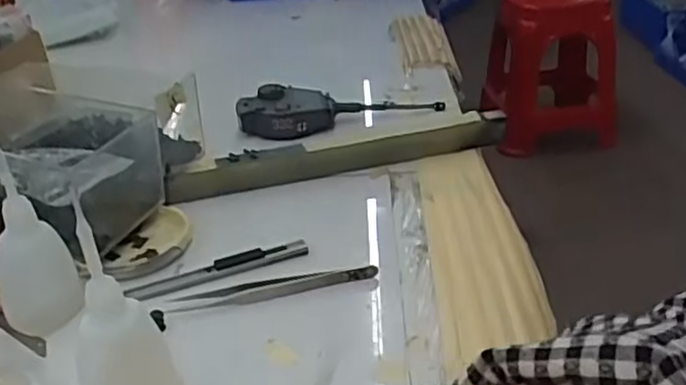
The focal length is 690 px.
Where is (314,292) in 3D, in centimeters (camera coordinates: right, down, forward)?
(-1.8, 6.1, 42.2)

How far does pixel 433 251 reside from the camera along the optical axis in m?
0.441

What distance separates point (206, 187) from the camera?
1.744 ft

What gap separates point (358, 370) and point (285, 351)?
43 millimetres

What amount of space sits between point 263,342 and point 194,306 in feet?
0.180

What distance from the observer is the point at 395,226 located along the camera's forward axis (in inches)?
19.24

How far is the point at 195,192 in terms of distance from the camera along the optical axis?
0.533 meters

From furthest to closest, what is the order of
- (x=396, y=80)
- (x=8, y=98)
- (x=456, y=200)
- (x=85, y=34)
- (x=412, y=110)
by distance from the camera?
1. (x=85, y=34)
2. (x=396, y=80)
3. (x=412, y=110)
4. (x=8, y=98)
5. (x=456, y=200)

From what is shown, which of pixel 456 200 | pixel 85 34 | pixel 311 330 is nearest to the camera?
pixel 311 330

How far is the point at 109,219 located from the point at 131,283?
0.262 ft

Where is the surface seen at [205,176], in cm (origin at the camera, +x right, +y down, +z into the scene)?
(-10.4, -1.2, 52.7)

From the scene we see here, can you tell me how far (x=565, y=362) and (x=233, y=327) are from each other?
23.3cm

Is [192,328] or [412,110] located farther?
[412,110]

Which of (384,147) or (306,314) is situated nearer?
(306,314)

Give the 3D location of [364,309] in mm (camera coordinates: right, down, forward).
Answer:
(13, 69, 407)

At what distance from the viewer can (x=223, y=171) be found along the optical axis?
1.738ft

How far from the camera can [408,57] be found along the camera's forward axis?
783mm

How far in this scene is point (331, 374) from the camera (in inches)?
14.11

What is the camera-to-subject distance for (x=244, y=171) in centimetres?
53.5

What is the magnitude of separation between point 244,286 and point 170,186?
13.9cm

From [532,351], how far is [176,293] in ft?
0.877

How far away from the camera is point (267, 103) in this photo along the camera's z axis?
2.036 feet

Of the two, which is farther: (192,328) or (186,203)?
(186,203)
